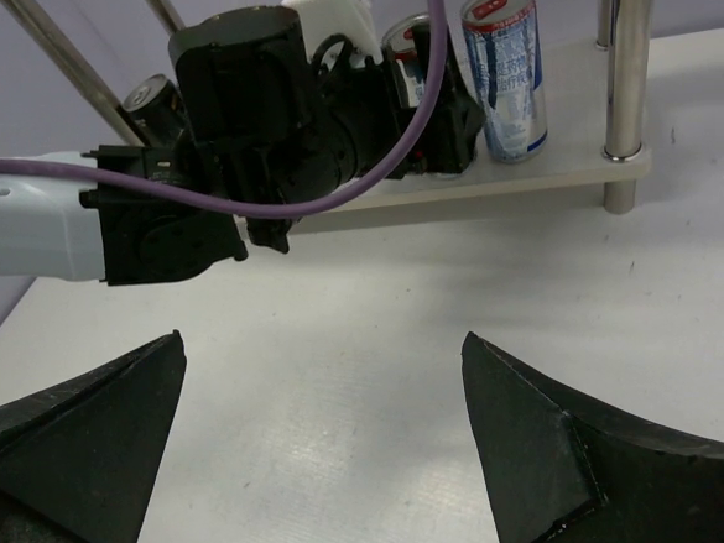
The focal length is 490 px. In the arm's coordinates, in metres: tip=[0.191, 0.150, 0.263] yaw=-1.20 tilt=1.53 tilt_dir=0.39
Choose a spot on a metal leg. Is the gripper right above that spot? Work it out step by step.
Metal leg: pixel (620, 192)
Going straight down, the gripper lands at: (481, 520)
Gap right in the picture ≈ 0.166 m
Gap up in the picture ≈ 0.245 m
Picture right, in the arm's axes = (cos(yaw), sin(yaw)) = (cos(-1.20), sin(-1.20)) = (0.362, -0.932)
Picture up, in the arm's axes = (-sin(yaw), cos(yaw)) = (0.932, 0.362)
Move = gap right × picture right + gap up × picture up = 0.166 × (0.362, -0.932) + 0.245 × (0.932, 0.362) = (0.288, -0.066) m
Goal = tip + move = (0.191, 0.150) + (0.288, -0.066) = (0.479, 0.084) m
Length of the move = √(0.288² + (-0.066)²) = 0.295 m
Lined up (within 0.02 m)? 0.295 ≥ 0.02, so no
